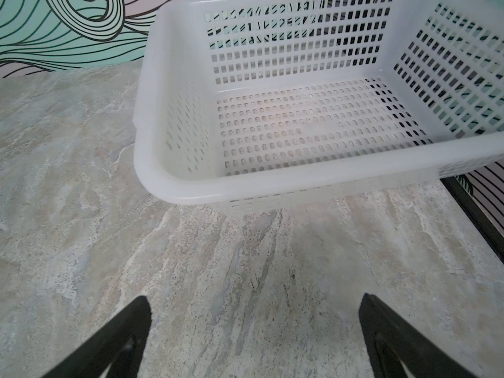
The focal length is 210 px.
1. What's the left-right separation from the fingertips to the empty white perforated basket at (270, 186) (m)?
0.011 m right.
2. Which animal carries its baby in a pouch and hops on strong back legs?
A kangaroo carries its baby in a pouch and hops on strong back legs.
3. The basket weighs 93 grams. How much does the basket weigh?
93 grams
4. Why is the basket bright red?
The basket isn't red; it is white.
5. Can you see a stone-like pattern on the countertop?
Yes, the countertop has a veined, stone-like pattern.
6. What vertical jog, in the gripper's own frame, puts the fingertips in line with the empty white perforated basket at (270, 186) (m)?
0.036 m up.
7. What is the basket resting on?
The stone-patterned surface
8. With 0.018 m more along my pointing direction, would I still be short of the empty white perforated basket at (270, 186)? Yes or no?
Yes.
